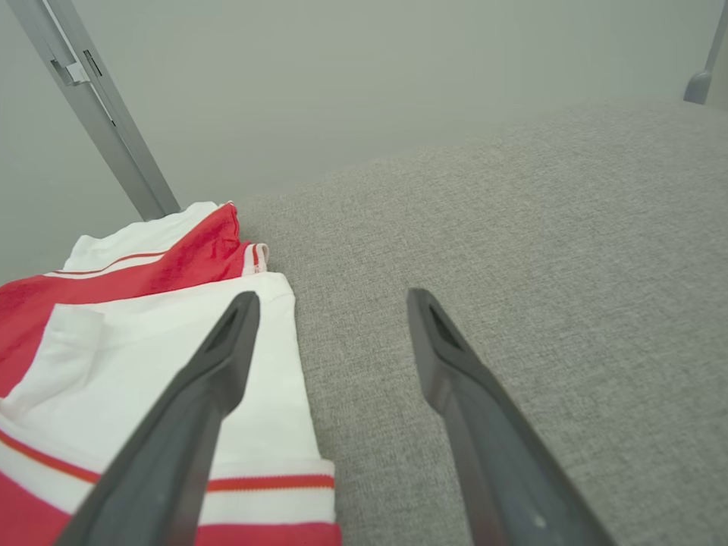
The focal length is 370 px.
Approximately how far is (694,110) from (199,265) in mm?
395

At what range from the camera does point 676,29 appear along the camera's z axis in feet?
2.07

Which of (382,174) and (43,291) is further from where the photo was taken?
(382,174)

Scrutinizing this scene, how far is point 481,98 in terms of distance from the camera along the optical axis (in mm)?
626

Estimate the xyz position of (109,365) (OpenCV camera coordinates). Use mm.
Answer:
(-122, 44, 165)

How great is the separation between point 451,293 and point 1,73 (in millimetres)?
666

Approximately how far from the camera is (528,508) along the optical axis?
0.06 meters

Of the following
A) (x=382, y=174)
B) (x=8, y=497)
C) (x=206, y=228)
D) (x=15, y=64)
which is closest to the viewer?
(x=8, y=497)

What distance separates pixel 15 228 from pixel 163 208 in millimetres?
263

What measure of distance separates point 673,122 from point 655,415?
268 millimetres

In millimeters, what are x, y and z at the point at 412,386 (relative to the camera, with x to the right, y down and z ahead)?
(19, 46, 154)

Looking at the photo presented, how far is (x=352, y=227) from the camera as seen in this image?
24.8 centimetres

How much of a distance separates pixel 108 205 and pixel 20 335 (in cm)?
48.2

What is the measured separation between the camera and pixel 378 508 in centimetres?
12.3

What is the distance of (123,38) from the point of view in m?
0.46

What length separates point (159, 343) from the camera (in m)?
0.17

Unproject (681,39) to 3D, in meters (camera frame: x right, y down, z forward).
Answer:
(0.517, -0.381, 0.642)

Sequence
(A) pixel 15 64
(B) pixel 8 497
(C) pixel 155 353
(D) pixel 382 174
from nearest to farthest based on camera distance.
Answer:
(B) pixel 8 497
(C) pixel 155 353
(D) pixel 382 174
(A) pixel 15 64

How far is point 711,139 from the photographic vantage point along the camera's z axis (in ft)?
0.90

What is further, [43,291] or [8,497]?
[43,291]

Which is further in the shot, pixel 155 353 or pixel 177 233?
pixel 177 233

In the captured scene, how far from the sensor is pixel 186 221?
293 millimetres

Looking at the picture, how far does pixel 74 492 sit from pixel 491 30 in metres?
0.69
